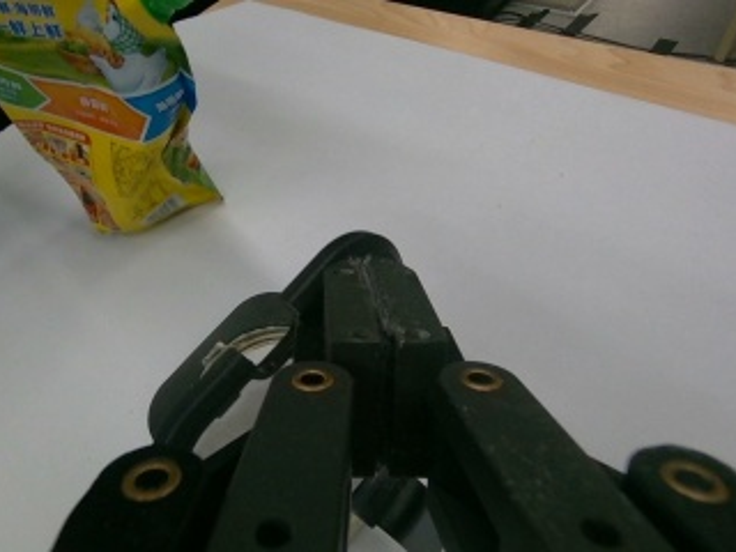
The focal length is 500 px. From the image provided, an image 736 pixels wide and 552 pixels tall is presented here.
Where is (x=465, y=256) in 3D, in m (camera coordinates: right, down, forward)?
(0.056, -0.011, 0.297)

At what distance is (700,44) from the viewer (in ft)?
4.669

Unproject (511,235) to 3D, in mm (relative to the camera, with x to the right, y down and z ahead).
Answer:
(83, -24, 301)

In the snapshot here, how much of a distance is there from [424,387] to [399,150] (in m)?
0.299

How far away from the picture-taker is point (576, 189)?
31.4cm

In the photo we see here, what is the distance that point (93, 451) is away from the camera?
25.9 cm

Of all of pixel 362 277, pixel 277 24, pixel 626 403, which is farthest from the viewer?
pixel 277 24

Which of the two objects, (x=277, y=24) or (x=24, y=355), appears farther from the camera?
(x=277, y=24)

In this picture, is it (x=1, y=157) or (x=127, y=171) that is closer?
(x=127, y=171)

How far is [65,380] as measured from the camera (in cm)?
28.8

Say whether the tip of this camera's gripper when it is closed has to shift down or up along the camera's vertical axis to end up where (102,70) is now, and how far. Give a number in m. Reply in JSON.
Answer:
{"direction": "up", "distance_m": 0.110}

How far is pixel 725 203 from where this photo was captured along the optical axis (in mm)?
291

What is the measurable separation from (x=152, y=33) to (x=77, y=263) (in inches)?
7.65

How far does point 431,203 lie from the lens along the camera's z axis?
32.6 centimetres

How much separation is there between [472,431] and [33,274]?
38.0 cm

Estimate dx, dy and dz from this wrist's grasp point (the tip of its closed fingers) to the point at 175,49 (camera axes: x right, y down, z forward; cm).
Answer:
(-9.1, -11.5, 11.9)

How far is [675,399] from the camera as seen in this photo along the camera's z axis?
23.4 centimetres

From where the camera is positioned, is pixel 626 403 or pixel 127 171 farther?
pixel 127 171

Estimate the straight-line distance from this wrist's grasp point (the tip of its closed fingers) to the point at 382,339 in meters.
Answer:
0.030

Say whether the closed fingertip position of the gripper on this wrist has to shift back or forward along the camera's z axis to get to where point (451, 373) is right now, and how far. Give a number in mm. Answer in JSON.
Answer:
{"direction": "back", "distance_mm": 37}

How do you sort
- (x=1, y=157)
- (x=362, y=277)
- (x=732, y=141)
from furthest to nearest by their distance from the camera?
(x=1, y=157) > (x=732, y=141) > (x=362, y=277)

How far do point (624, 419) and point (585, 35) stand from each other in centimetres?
162.1

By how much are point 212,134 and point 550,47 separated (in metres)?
0.296

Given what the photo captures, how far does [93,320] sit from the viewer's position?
1.019 feet

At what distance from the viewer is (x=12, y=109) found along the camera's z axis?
26.8cm

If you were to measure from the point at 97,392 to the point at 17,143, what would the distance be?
0.307m

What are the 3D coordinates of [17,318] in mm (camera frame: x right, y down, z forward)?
(-240, 29, 322)
